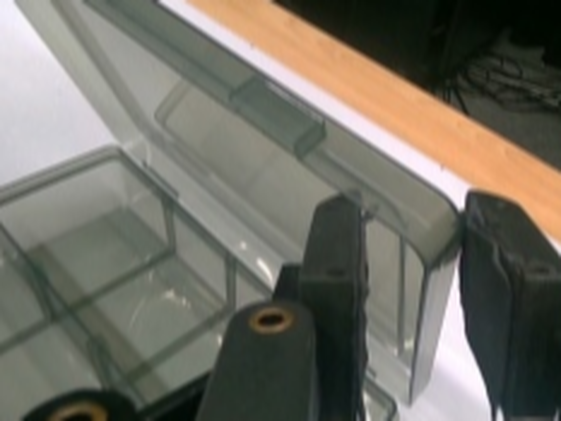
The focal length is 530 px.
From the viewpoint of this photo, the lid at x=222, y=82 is 125 mm away.
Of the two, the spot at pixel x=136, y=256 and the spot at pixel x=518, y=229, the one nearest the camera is the spot at pixel x=518, y=229.
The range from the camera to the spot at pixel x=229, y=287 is 257 mm.
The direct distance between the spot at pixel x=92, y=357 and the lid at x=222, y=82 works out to 167 mm.
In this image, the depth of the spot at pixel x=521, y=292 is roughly 70 mm.
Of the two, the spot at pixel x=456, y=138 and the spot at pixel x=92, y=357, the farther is the spot at pixel x=456, y=138.
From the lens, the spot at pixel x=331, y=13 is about 1538 mm away.
